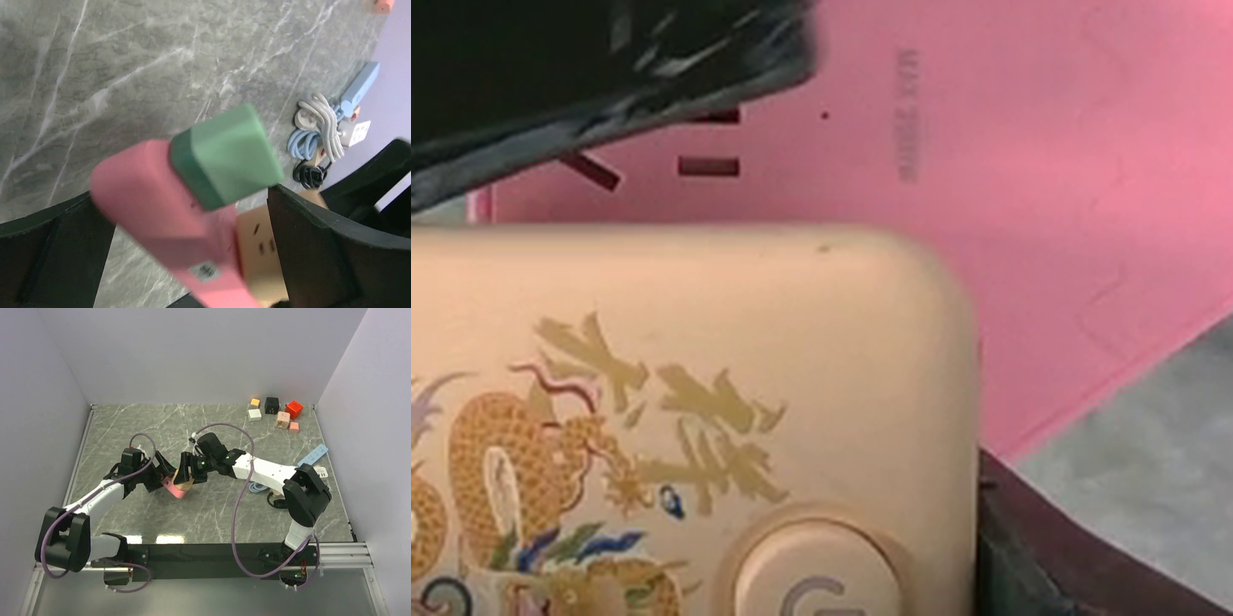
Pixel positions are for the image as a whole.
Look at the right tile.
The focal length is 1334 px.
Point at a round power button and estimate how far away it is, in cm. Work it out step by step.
Pixel: (815, 610)
Edge pixels: (734, 607), (902, 607)
Span in pixels = 902 - 734 = 168 px
Actual span ~ 1.3 cm
Distance from the camera = focal length * actual span / span in pixels = 1334 * 1.3 / 168 = 10.3 cm
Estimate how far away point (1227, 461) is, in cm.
23.0
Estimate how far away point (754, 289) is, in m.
0.10
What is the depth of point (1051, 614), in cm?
9.1
